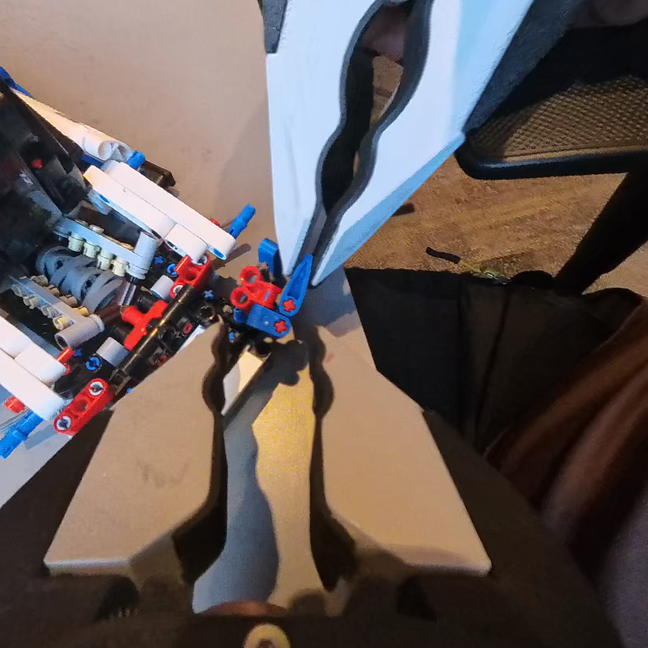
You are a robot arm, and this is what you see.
**Please report the distance between the lens and the spot at pixel column 454, row 219. Give it in millimetres. Answer in JSON.**
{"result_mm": 1081}

**Say whether the spot at pixel column 562, row 60 is located less than 560 millimetres from the camera that shot this. Answer in JSON.**
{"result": true}

**Which is nearer to us in this shot, the spot at pixel column 181, row 135 or the spot at pixel column 82, row 526? Answer in JSON.**
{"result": "spot at pixel column 82, row 526"}

**Tell me which of the spot at pixel column 626, row 41 and the spot at pixel column 478, row 517 is more distant from the lens. Answer in JSON.**
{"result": "spot at pixel column 626, row 41"}

**The spot at pixel column 181, row 135 to the spot at pixel column 626, row 41, how far, in millimetres? Answer in JSON.**
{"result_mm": 238}

**Need depth of the spot at pixel column 549, row 402 from the camera. Give it in millimetres. Answer in JSON.**
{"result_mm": 224}

**If I drew a straight line from the spot at pixel column 549, row 402 to the spot at pixel column 454, row 219, how long would it be, in millimetres? Answer in JSON.**
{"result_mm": 923}

